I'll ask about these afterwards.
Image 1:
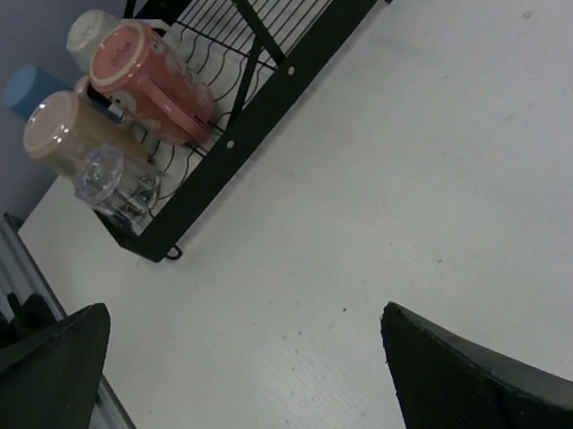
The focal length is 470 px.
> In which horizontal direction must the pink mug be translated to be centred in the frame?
Right
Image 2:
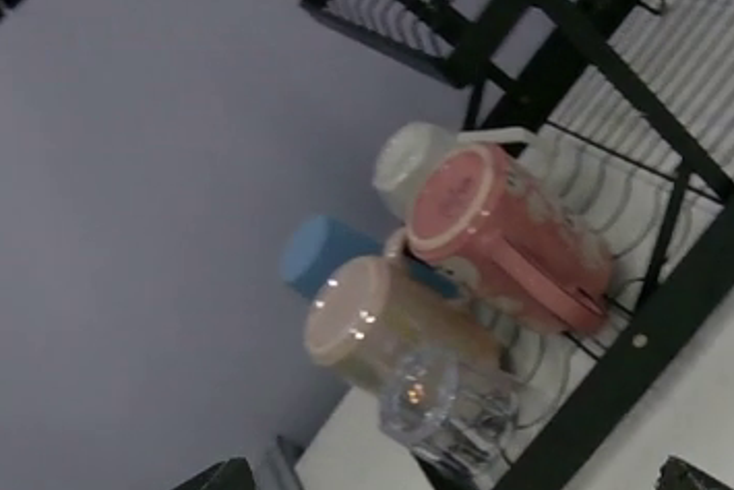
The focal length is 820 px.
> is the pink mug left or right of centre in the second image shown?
Right
